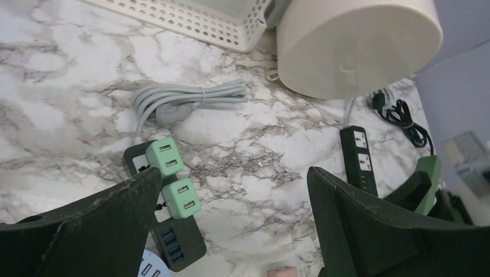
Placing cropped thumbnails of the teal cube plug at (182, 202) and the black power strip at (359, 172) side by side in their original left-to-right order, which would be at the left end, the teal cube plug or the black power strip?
the teal cube plug
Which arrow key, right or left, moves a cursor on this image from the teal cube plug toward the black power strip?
right
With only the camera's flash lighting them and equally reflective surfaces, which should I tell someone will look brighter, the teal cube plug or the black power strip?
the teal cube plug
